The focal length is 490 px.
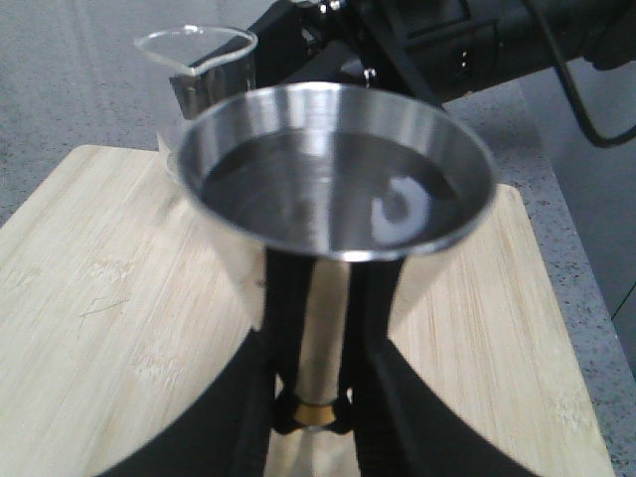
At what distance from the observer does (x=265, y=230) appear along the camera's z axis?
9.3cm

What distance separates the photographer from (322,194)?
3.73 inches

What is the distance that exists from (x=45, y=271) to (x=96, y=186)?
0.218ft

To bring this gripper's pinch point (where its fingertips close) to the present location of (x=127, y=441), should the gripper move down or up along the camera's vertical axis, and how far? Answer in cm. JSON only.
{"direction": "down", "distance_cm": 4.5}

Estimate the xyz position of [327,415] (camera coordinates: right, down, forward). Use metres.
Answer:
(0.002, 0.043, 0.107)

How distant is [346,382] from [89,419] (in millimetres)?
126

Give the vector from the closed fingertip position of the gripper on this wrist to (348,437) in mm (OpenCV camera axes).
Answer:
(11, 45, 60)

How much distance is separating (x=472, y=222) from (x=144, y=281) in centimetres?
19.2

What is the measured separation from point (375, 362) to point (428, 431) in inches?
0.88

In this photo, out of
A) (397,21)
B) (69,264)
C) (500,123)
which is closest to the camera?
(397,21)

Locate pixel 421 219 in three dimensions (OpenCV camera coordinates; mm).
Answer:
(18, 0, 88)

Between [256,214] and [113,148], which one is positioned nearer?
[256,214]

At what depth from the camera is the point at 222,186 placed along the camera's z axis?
8.6 centimetres

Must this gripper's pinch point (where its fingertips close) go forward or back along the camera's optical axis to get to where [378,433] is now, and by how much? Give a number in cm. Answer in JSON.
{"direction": "back", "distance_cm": 2.8}

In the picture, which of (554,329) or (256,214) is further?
(554,329)

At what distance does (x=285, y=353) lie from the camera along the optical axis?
8.5 centimetres

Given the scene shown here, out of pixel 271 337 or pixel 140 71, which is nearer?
pixel 271 337

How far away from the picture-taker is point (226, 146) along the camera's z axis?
86 mm

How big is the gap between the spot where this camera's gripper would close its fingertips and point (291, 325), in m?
0.045

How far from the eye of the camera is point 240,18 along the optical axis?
1.826 feet

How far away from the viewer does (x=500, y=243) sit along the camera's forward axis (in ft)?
0.847

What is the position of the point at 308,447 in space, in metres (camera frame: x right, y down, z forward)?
(-0.004, 0.080, 0.173)

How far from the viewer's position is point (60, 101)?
392 millimetres

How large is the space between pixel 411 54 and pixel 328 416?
0.511 feet

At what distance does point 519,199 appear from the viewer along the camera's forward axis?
0.289m

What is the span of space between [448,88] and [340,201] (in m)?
0.155

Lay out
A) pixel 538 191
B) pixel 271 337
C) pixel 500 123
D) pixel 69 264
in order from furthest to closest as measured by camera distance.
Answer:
pixel 500 123 > pixel 538 191 > pixel 69 264 > pixel 271 337
